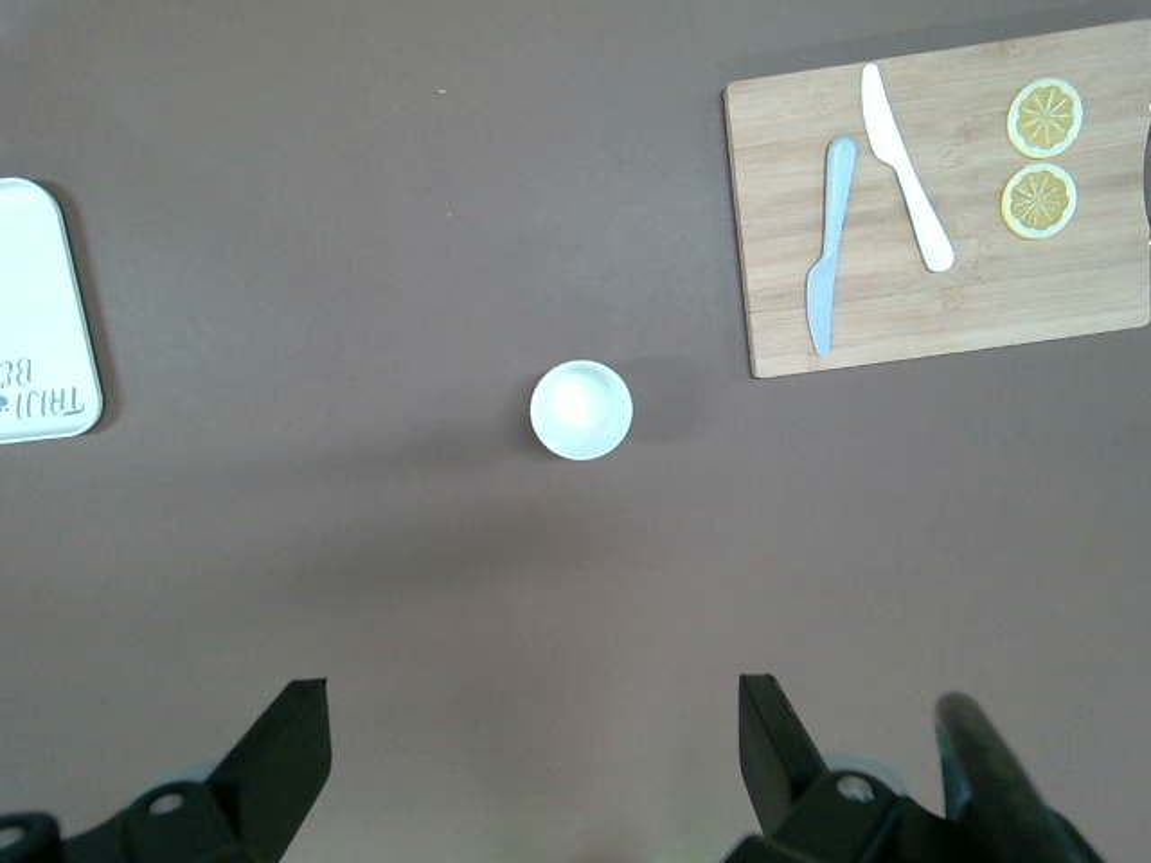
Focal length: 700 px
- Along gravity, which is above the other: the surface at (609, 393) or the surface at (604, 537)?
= surface at (609, 393)
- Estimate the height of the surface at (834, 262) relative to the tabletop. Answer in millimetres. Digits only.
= 15
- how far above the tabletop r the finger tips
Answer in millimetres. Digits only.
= 452
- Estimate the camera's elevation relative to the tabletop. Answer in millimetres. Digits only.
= 604
